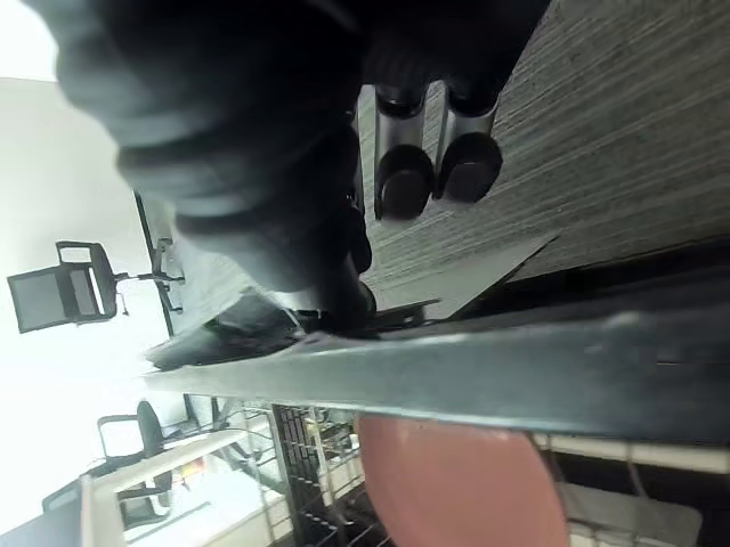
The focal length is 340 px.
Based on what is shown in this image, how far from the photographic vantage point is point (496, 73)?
6.4 cm

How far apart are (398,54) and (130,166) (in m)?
0.053

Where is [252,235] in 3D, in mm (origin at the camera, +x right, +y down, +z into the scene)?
(-21, -10, 68)

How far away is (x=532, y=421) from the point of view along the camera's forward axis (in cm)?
3.8

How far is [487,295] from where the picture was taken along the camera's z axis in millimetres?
95

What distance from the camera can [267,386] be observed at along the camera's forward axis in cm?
9.5

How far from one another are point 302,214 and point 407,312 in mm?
37

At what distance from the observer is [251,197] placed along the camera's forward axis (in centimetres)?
6.3

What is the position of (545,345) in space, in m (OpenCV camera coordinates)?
(0.020, 0.006, 0.038)

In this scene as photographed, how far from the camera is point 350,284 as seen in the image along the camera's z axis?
0.089 m

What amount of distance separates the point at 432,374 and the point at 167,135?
5.6 cm

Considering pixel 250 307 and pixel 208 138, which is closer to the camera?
pixel 208 138

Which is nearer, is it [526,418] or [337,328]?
[526,418]

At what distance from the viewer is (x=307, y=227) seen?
71 millimetres

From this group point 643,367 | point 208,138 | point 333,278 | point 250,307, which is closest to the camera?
point 643,367

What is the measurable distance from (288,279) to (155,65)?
0.149 ft

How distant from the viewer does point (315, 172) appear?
0.215 ft

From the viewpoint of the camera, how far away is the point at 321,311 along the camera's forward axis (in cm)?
9.1

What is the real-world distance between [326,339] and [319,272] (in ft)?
0.052

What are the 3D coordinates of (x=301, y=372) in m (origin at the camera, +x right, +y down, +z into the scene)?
(-0.013, 0.019, 0.079)

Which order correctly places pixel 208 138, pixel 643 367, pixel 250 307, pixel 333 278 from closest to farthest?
pixel 643 367
pixel 208 138
pixel 333 278
pixel 250 307

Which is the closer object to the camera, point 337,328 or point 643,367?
point 643,367

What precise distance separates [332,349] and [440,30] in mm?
61
